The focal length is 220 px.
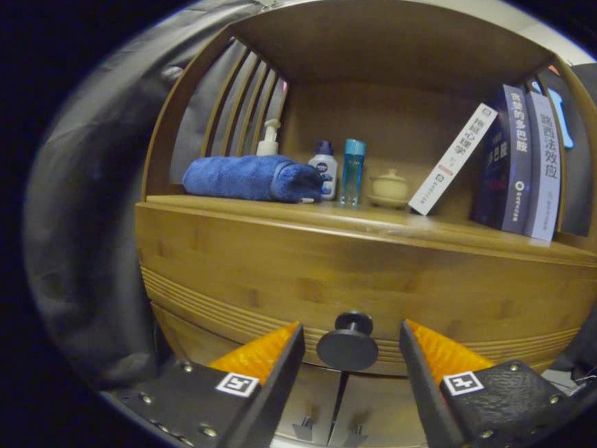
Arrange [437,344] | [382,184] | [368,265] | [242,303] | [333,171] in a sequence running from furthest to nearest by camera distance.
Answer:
1. [333,171]
2. [382,184]
3. [242,303]
4. [368,265]
5. [437,344]

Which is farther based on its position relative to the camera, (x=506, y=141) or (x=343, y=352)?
(x=506, y=141)

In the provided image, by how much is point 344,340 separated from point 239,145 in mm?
405

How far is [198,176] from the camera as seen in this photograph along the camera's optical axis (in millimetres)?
265

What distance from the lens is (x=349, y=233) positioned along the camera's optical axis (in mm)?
143

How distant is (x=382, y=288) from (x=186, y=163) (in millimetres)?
652

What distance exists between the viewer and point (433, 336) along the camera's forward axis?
9.5cm

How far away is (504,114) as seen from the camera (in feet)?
0.588

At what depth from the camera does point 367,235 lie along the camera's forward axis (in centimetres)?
14.0

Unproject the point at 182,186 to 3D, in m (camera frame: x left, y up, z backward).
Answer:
(0.172, 0.063, -0.290)

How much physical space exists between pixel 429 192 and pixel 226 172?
27.1cm

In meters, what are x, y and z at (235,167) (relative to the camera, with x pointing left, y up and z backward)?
(0.076, 0.074, -0.248)

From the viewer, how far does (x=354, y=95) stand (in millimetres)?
456

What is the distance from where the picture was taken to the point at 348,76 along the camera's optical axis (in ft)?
1.393

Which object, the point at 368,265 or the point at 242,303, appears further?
the point at 242,303

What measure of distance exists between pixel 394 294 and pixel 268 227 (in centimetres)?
10.3

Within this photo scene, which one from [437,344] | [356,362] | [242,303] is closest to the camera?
[437,344]

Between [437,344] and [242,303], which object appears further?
[242,303]

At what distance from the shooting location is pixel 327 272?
147 millimetres

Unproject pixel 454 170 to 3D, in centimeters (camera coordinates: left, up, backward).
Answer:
(-21.3, 9.5, -25.3)

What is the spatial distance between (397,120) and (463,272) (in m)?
0.453

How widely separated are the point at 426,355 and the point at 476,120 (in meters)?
0.364

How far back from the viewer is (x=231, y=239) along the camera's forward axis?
0.172 meters
